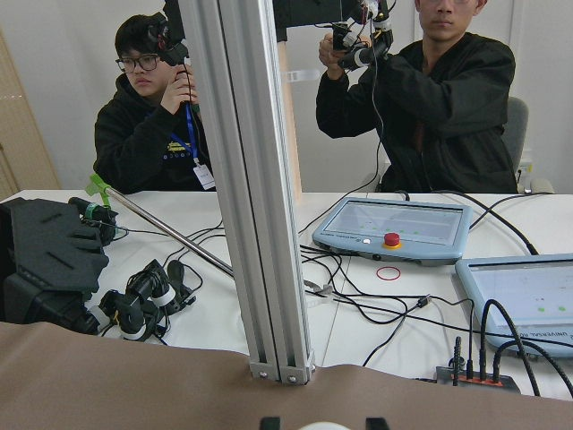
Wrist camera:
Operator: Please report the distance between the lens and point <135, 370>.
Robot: 19.2 inches.
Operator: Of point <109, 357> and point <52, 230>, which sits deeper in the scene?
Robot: Point <52, 230>.
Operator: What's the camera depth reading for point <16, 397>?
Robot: 18.6 inches.
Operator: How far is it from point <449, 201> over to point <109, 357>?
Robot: 32.0 inches.
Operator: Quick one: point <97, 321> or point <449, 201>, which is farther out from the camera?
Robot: Point <449, 201>.
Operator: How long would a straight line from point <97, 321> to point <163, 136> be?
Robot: 24.8 inches.
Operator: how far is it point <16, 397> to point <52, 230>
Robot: 14.3 inches.
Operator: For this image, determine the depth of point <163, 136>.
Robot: 46.8 inches.
